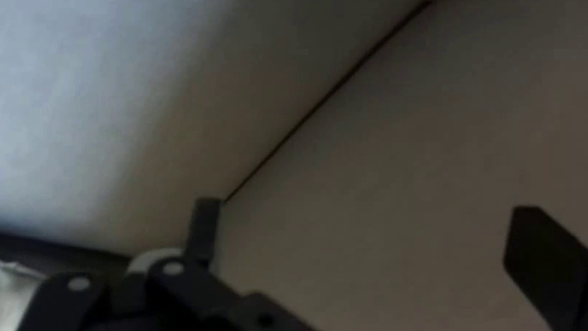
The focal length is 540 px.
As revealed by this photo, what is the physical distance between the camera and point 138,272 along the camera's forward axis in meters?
0.120

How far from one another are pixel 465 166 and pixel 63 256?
432 mm

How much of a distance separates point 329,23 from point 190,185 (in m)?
0.210

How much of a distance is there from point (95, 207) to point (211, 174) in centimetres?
12.3

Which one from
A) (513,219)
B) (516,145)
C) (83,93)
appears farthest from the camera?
(83,93)

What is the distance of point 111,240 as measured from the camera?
0.561 m

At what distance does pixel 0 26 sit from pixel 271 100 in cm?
21.0

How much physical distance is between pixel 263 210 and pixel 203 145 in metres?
0.080

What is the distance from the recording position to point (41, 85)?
399mm

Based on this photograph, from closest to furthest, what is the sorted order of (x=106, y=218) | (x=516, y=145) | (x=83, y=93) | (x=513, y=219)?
(x=513, y=219), (x=516, y=145), (x=83, y=93), (x=106, y=218)

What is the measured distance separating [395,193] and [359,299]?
72mm

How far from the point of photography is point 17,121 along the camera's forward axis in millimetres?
419

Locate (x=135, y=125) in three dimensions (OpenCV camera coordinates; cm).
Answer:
(-13.5, -3.4, 44.6)

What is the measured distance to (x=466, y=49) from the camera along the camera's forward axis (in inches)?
13.89

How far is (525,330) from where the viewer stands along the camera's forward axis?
10.34 inches

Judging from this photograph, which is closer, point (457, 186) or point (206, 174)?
point (457, 186)

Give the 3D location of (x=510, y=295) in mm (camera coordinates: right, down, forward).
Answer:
(107, 65, 274)

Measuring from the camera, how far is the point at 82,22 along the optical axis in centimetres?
36.7

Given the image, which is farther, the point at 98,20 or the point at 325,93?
the point at 325,93

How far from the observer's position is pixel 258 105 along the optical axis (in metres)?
0.453

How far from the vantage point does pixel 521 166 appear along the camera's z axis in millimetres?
293

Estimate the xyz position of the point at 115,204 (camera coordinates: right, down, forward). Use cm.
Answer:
(-17.7, 3.8, 51.9)

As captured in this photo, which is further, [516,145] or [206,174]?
[206,174]
